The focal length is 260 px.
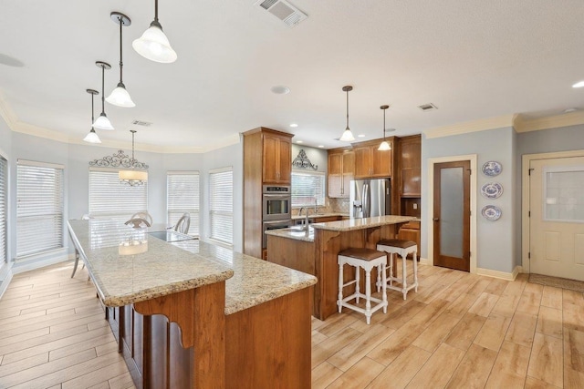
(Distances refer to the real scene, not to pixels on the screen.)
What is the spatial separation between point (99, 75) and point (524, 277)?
6.62 metres

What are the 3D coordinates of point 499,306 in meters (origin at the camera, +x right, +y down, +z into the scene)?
(2.56, 1.39, 3.20)

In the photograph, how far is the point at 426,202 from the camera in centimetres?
504

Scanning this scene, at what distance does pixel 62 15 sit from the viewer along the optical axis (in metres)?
1.84

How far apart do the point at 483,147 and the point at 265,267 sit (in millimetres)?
4517

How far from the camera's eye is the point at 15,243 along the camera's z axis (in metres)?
4.52

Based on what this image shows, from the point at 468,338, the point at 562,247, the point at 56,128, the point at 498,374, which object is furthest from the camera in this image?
the point at 56,128

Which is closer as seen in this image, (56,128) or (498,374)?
(498,374)

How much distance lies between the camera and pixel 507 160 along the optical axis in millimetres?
4129

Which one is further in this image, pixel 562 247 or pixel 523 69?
pixel 562 247

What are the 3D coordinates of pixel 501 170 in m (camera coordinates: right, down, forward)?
(3.38, -0.38, 4.18)

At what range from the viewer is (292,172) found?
6.38 meters

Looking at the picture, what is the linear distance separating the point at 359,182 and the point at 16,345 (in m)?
5.69

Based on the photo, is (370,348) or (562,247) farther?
(562,247)

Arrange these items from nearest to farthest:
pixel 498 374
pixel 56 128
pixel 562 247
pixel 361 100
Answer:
pixel 498 374
pixel 361 100
pixel 562 247
pixel 56 128

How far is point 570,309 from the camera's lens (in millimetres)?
3096

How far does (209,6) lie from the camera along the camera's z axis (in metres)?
1.76

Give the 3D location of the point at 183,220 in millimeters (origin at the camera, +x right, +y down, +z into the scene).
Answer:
(-1626, 384, 3898)

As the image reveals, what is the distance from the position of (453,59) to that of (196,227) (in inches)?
254

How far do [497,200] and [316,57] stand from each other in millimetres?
3891

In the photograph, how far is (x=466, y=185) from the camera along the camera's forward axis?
4.56 metres

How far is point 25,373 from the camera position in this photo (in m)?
2.07

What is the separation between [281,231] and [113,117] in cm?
342
